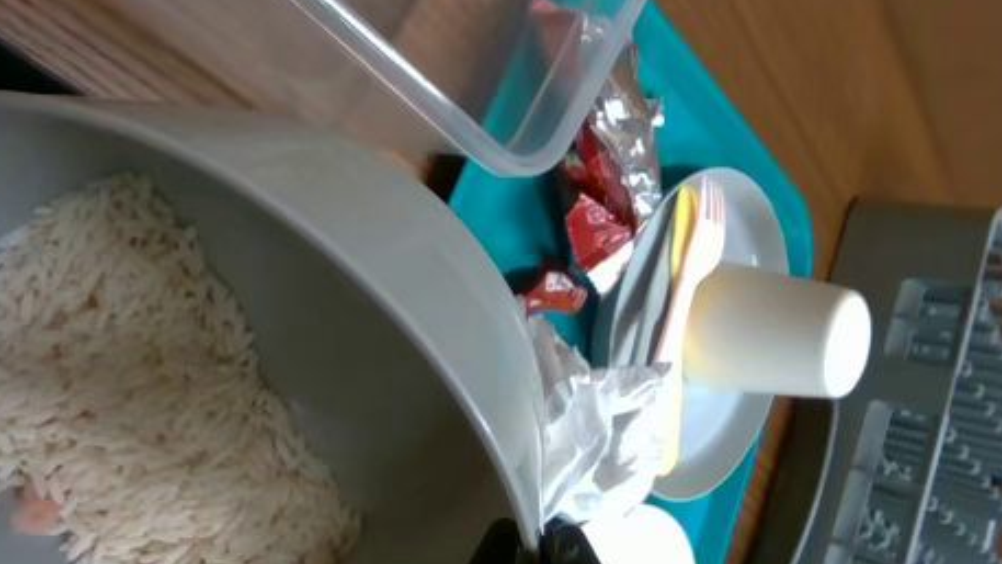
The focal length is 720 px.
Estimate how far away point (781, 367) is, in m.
0.368
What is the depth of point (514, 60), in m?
0.298
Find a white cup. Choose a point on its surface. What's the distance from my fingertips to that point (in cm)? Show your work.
Where the fingertips would meet: at (527, 552), depth ≈ 9.5 cm
White cup: at (779, 328), depth ≈ 36.5 cm
Forward = object depth − fingertip depth = 36.5 − 9.5 = 27.0 cm
Right of the fingertips ≈ 12.6 cm
Down from the fingertips ≈ -2.0 cm
Total distance = √(forward² + right² + down²) = √(27.0² + 12.6² + (-2.0)²) = 29.9 cm
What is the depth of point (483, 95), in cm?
29.2
